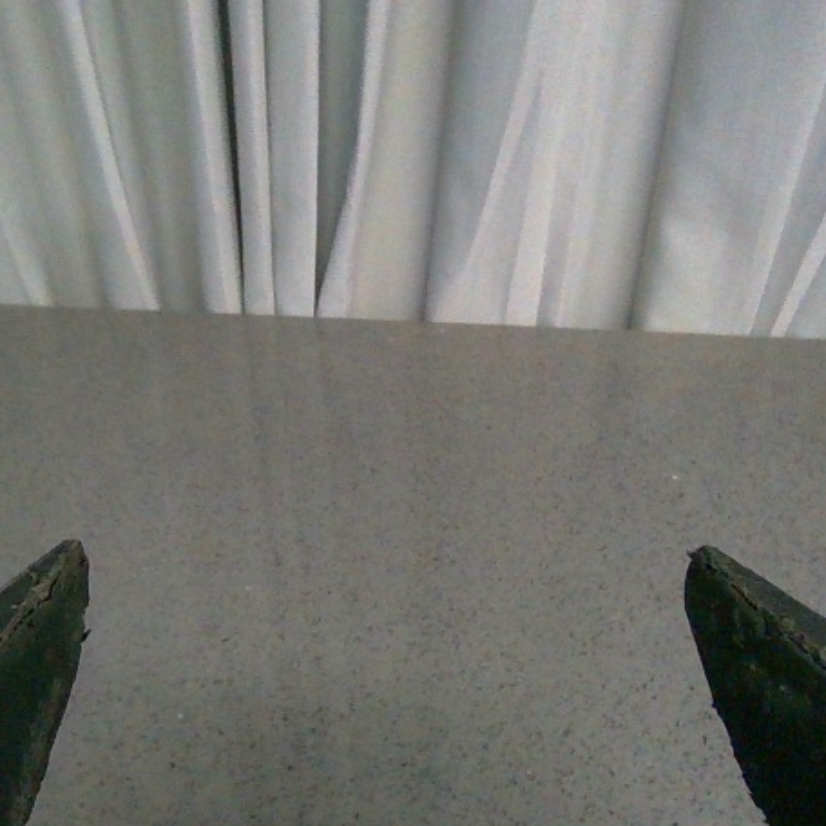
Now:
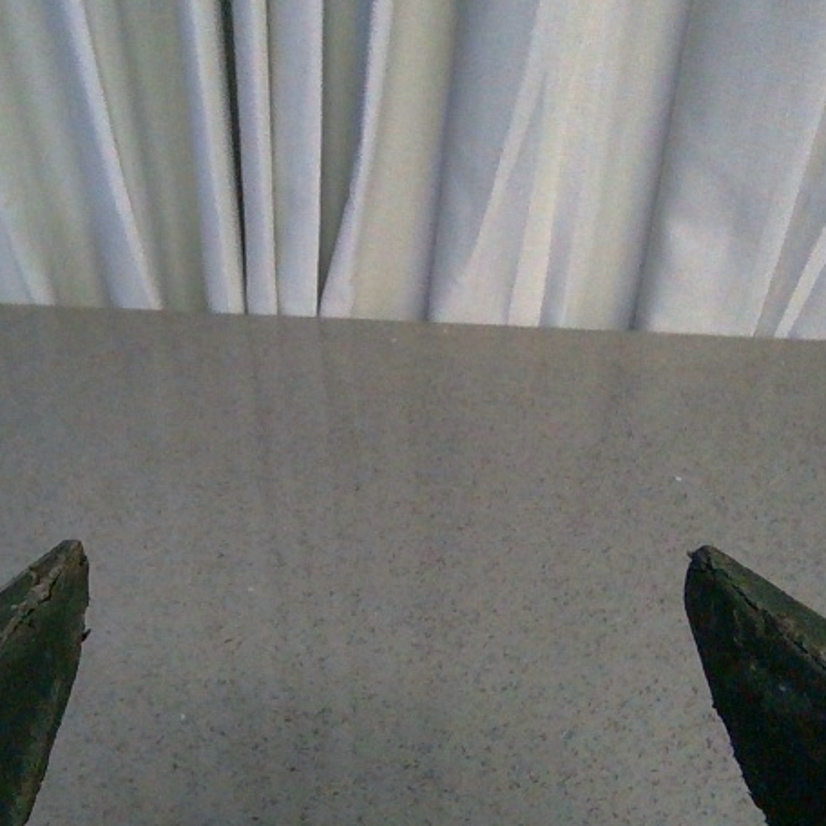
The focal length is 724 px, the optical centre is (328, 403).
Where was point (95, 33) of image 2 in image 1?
[91, 35]
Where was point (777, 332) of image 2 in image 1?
[774, 330]
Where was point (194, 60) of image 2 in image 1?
[191, 62]
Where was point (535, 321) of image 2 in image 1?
[532, 320]
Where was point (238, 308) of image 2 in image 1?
[235, 309]
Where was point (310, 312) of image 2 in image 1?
[307, 312]
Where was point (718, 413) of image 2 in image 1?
[715, 412]
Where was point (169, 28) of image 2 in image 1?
[166, 29]
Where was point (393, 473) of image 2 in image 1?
[391, 473]
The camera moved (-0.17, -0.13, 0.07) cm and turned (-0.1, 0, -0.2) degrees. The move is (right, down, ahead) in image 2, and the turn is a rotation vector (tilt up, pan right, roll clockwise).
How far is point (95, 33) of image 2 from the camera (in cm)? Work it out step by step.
Same point in image 1: (91, 35)
Lens distortion: small
Corrected for the turn = (91, 35) rotated by (0.1, 0, 0.2) degrees = (92, 33)
Shift in x = 92 - 95 = -3 px, too small to triangulate
Depth: about 60.4 cm
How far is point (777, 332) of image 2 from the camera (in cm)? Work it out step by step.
Same point in image 1: (774, 330)
Lens distortion: small
Corrected for the turn = (774, 330) rotated by (0.1, 0, 0.2) degrees = (774, 330)
Shift in x = 774 - 777 = -3 px, too small to triangulate
Depth: about 61.5 cm
